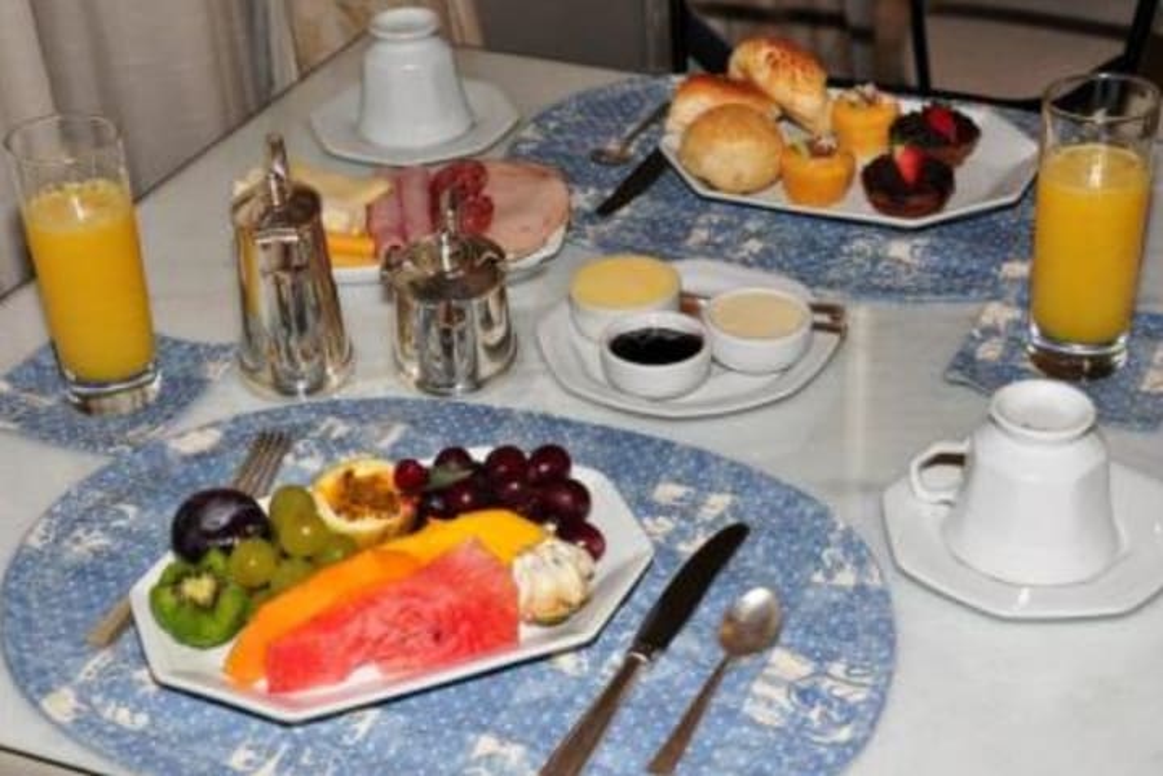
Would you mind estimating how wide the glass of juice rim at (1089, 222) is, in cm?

around 6 centimetres

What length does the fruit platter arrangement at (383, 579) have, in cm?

around 24 centimetres

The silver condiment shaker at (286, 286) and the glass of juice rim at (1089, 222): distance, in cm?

around 44 centimetres

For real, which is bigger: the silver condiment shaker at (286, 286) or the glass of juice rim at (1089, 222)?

the glass of juice rim

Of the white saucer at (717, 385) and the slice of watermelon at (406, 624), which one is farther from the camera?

the white saucer

